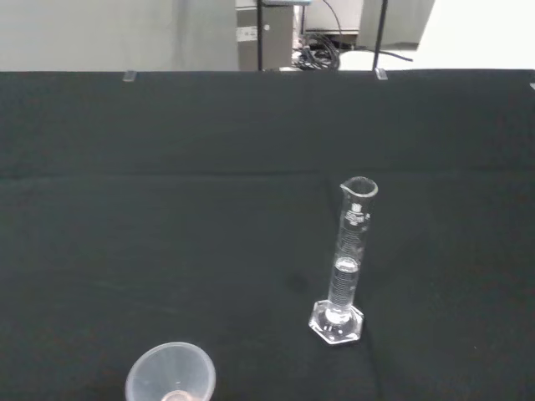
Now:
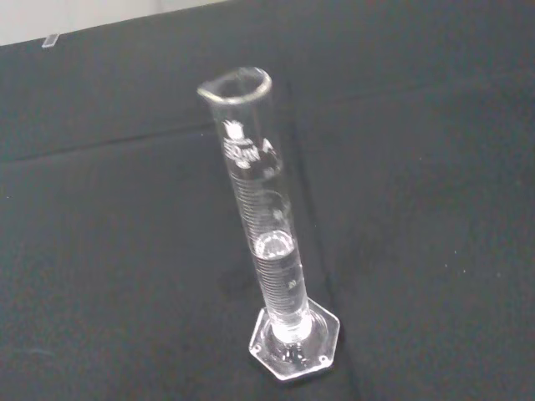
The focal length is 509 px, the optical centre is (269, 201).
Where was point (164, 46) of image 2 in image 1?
[225, 100]
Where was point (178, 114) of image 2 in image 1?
[243, 159]
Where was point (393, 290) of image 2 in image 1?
[394, 302]
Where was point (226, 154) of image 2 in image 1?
[345, 217]
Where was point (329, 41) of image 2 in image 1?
[351, 122]
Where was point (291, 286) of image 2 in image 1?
[351, 289]
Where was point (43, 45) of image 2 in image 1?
[124, 79]
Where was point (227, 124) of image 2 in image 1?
[354, 204]
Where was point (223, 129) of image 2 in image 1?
[350, 206]
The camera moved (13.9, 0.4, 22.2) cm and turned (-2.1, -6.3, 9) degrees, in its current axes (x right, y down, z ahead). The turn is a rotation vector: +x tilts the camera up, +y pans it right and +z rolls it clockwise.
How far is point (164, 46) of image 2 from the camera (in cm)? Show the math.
Same point in image 1: (225, 100)
Lens distortion: small
Corrected for the turn = (225, 100) rotated by (2.1, 6.3, -9) degrees = (264, 85)
Parallax in x = 264 - 164 = 100 px
Pixels from centre = 264 - 269 = -5 px
Depth = (focal length · move right - pixels from centre · move ahead) / parallax = (509 · 13.9 - (-5) · 22.2) / 100 = (7075.1 - (-111)) / 100 = 7186.1 / 100 = 71.9 cm
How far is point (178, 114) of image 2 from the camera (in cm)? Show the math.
Same point in image 1: (243, 159)
Lens distortion: small
Corrected for the turn = (243, 159) rotated by (2.1, 6.3, -9) degrees = (291, 140)
Parallax in x = 291 - 178 = 113 px
Pixels from centre = 291 - 269 = 22 px
Depth = (focal length · move right - pixels from centre · move ahead) / parallax = (509 · 13.9 - 22 · 22.2) / 113 = (7075.1 - 488.4) / 113 = 6586.7 / 113 = 58.3 cm
